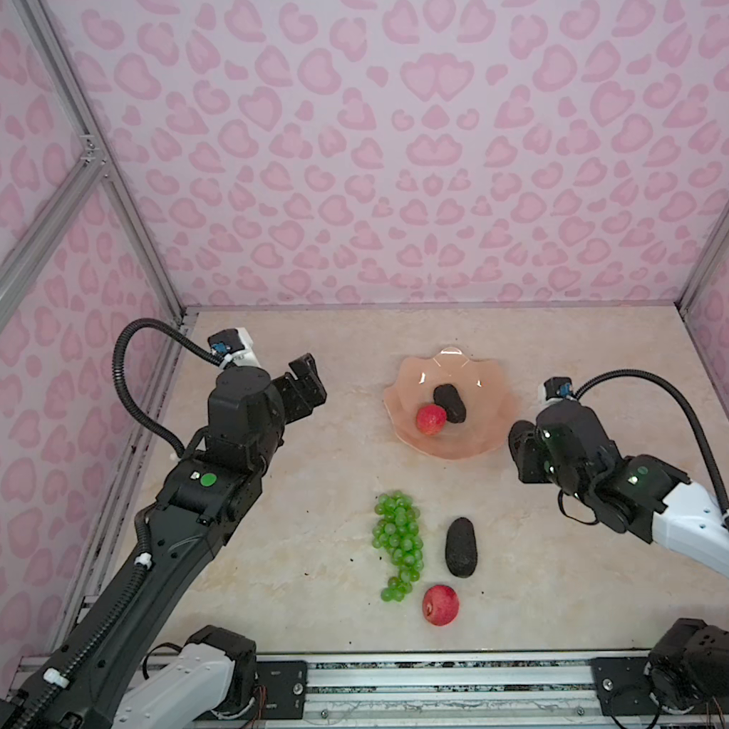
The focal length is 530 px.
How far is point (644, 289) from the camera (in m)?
1.242
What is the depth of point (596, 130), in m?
0.960
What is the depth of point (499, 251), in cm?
115.4
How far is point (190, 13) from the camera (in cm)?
81.7
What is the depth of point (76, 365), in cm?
92.8
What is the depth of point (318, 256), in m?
1.163
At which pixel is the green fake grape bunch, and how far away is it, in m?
(397, 532), 0.850 m
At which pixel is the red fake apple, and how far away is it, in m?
(441, 606), 0.777 m
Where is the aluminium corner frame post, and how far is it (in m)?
(55, 62), 0.825 m
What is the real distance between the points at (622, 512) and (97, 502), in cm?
90.5
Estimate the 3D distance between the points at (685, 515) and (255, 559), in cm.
65.2
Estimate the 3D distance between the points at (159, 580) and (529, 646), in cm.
57.0
